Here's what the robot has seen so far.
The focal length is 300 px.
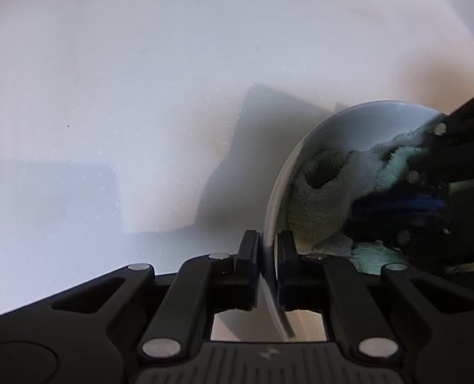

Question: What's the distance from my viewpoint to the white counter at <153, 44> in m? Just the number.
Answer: 0.194

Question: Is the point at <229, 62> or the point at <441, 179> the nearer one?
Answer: point at <441, 179>

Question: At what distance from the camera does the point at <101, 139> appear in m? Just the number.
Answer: 0.172

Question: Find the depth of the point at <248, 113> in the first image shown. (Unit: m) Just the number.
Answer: 0.186

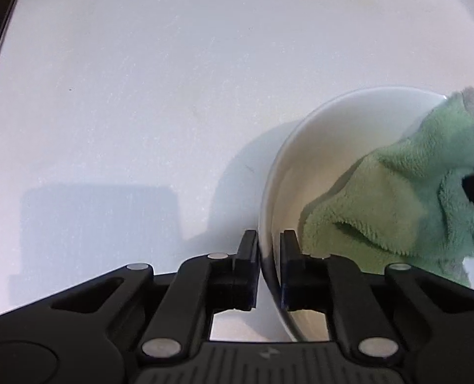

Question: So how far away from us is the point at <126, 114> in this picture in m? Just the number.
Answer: 0.174

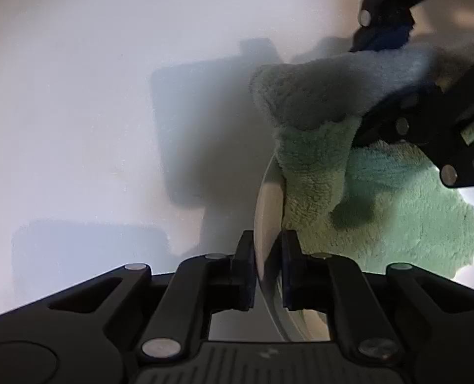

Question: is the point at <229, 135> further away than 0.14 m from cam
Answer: yes

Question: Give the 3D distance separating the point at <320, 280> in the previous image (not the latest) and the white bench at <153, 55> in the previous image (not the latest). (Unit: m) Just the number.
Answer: 0.175

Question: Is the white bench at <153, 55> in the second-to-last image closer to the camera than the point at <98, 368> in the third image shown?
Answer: no

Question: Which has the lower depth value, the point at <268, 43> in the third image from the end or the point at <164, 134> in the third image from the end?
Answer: point at <164, 134> in the third image from the end

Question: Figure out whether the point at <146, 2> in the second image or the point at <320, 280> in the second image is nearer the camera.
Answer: point at <320, 280> in the second image

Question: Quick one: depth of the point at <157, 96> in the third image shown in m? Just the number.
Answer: 0.212

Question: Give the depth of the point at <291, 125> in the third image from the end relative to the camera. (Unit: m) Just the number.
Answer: 0.187

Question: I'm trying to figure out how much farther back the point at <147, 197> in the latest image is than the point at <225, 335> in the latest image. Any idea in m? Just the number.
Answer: 0.025

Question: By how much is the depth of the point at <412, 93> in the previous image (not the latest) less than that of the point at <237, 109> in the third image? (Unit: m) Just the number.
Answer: 0.061

